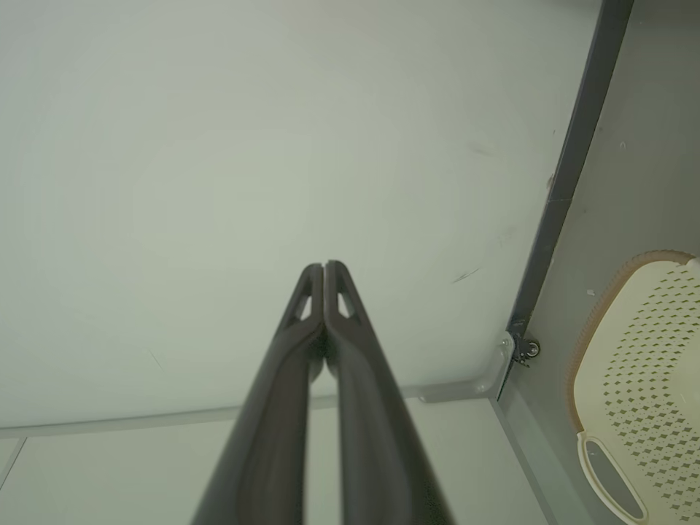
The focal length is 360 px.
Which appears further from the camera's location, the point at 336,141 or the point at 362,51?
the point at 336,141

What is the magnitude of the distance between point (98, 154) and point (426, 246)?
54.8 cm

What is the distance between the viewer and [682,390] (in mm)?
492

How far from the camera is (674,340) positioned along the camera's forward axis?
1.541 ft

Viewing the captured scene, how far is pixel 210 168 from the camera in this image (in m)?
0.517

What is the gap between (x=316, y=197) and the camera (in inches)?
22.77

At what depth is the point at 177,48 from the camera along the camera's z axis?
0.418 metres

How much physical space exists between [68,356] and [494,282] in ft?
2.905

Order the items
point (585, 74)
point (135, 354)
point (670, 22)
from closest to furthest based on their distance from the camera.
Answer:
point (670, 22), point (585, 74), point (135, 354)

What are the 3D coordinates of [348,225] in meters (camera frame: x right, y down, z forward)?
(-0.003, -0.063, 0.621)

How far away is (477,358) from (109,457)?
0.879 metres

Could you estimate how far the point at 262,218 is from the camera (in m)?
0.582

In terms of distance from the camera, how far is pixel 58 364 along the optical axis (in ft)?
2.269

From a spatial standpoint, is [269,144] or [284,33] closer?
[284,33]

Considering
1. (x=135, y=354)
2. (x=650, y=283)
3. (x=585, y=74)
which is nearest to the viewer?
(x=650, y=283)

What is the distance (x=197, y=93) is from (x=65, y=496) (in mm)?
846

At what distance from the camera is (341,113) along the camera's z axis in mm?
506

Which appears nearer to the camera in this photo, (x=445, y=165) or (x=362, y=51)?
(x=362, y=51)

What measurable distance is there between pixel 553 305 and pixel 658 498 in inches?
14.82

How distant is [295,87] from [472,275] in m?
0.485

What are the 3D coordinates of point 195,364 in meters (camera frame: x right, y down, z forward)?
(-0.337, 0.223, 0.762)

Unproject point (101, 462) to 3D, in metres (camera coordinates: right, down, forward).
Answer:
(-0.548, 0.447, 0.738)

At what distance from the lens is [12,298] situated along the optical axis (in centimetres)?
58.1
